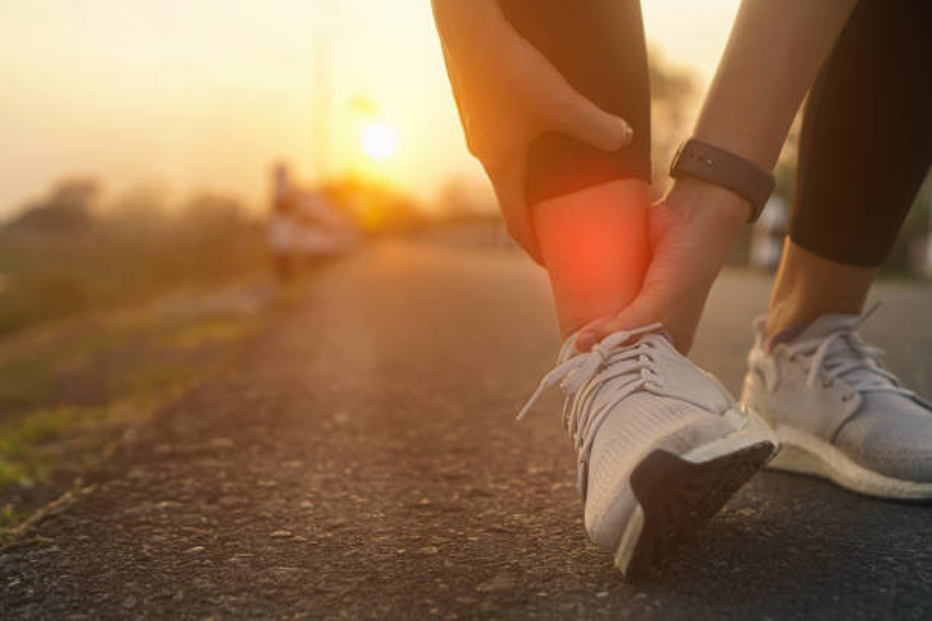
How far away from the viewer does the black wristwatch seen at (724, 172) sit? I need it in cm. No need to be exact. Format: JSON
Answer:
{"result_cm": 82}
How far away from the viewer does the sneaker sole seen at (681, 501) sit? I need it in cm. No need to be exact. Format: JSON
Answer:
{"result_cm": 70}
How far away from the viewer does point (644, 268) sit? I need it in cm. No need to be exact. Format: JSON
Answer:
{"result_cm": 82}
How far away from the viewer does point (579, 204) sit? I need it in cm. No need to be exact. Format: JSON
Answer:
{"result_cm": 82}
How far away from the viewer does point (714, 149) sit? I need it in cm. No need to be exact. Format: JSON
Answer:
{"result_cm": 82}
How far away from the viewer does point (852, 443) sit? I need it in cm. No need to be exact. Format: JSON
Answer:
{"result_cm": 89}
